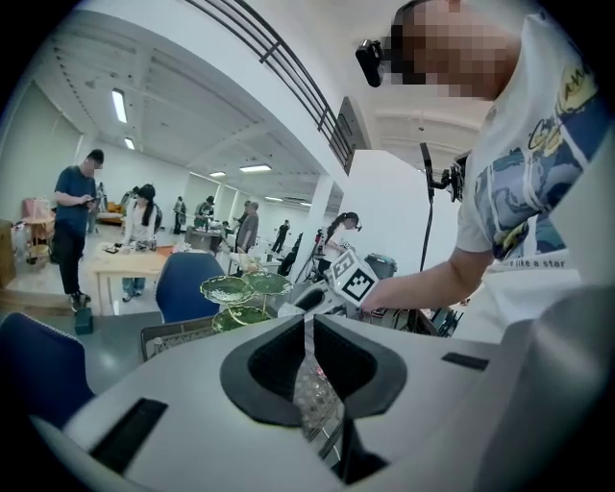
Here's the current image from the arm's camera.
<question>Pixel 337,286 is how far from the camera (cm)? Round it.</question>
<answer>25 cm.</answer>
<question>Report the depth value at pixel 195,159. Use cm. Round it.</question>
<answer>369 cm.</answer>
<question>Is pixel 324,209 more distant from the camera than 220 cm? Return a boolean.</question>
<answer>True</answer>
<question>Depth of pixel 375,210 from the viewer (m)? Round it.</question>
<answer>3.17 m.</answer>
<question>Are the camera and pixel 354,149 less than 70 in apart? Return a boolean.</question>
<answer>False</answer>
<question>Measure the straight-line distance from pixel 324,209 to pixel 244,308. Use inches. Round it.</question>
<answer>105 in.</answer>
